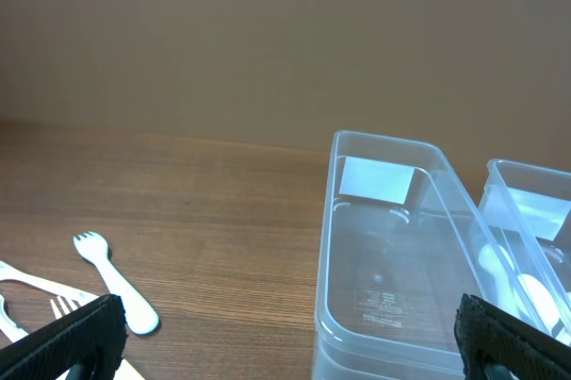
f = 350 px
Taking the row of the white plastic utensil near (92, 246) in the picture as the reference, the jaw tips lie below it.
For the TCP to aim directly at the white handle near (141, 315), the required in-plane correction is 0.124 m left and 0.145 m down.
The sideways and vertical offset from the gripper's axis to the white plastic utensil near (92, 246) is 0.202 m left and 0.132 m down.
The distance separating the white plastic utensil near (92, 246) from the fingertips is 0.323 m.
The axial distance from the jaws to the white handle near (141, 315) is 0.136 m.
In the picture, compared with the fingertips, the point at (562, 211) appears higher.
